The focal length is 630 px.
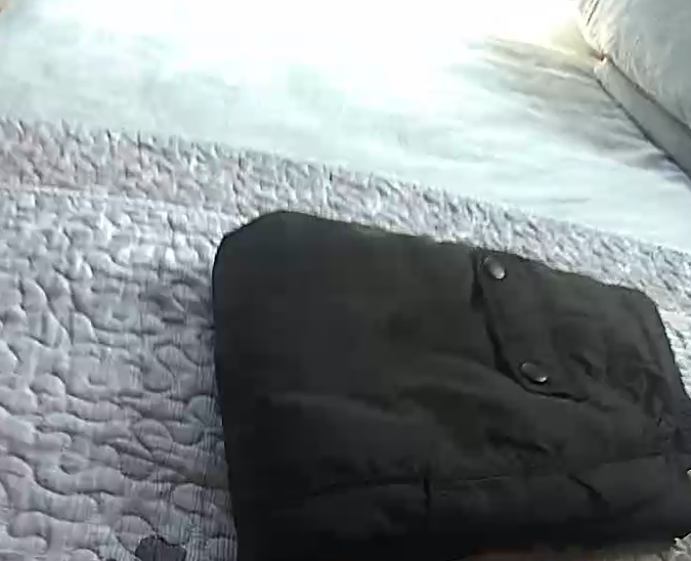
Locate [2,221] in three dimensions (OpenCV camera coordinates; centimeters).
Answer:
(-27.1, -5.7, 44.8)

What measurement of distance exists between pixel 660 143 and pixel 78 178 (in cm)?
102.5

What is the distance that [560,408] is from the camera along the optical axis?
0.33 m

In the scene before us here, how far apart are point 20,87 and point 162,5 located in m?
0.41

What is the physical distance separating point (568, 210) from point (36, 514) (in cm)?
67.7

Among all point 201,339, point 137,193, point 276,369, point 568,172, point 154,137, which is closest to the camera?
point 276,369

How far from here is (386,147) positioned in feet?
2.45

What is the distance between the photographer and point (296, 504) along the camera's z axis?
0.26m

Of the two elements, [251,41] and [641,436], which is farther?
[251,41]

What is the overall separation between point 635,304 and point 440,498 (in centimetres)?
26.4

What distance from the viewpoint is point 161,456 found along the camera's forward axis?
319 mm

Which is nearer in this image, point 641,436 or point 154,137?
point 641,436

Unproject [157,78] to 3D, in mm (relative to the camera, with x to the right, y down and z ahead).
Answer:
(-235, -264, 747)

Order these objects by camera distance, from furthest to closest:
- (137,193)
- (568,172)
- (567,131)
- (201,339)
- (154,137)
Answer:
(567,131) > (568,172) > (154,137) > (137,193) > (201,339)

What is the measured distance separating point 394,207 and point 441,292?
0.846ft

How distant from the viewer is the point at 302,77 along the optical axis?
85.8 centimetres

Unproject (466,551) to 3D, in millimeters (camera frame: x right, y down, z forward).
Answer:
(64, 139, 301)

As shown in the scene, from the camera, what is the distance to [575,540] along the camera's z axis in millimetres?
319

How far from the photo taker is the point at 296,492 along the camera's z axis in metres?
0.26

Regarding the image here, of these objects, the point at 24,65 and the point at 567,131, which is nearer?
the point at 24,65

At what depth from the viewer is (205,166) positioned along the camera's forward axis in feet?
1.96

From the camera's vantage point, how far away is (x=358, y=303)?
0.36m

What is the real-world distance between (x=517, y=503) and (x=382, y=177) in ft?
1.48
